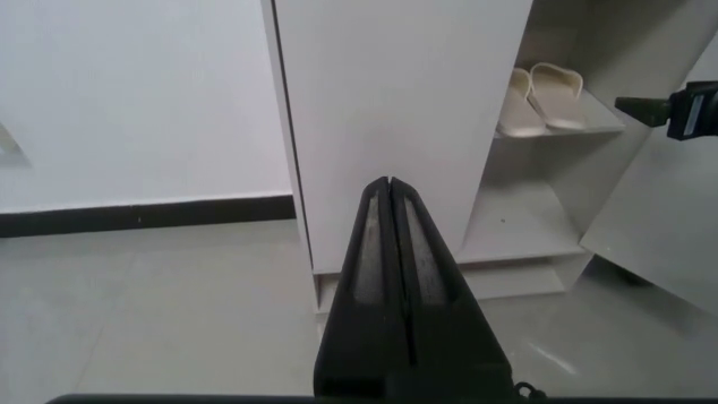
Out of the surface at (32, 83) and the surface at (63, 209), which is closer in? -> surface at (32, 83)
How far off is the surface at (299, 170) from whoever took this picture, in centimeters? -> 35.6
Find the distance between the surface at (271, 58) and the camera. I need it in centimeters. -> 28.3
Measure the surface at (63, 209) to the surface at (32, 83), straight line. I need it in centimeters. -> 22.2
